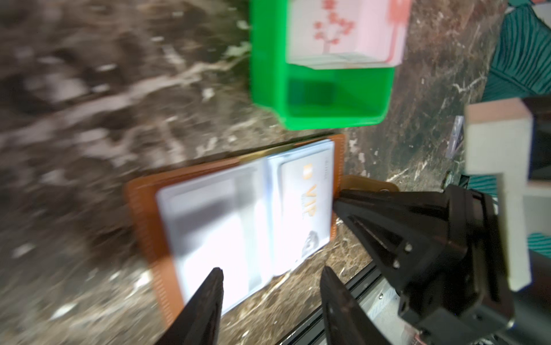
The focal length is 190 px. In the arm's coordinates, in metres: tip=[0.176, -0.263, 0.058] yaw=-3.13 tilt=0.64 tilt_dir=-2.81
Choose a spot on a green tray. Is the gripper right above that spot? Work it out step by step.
Green tray: pixel (314, 98)
Where the gripper would land: (231, 235)
Error right in the image ≈ 0.073 m
Error up in the image ≈ 0.081 m
Image right, in the arm's axes = (cos(yaw), sin(yaw)) = (cos(-3.13), sin(-3.13)) = (-1.000, -0.012)
Image up, in the arm's axes = (-sin(yaw), cos(yaw)) = (0.012, -1.000)
Move = error right * image right + error up * image up = 0.073 * (-1.000, -0.012) + 0.081 * (0.012, -1.000) = (-0.072, -0.082) m
New position = tip + move = (0.176, -0.263) + (-0.072, -0.082) = (0.104, -0.345) m
Length of the move = sqrt((-0.072)^2 + (-0.082)^2) = 0.109 m
Lined up (within 0.02 m)? 0.109 >= 0.02, so no
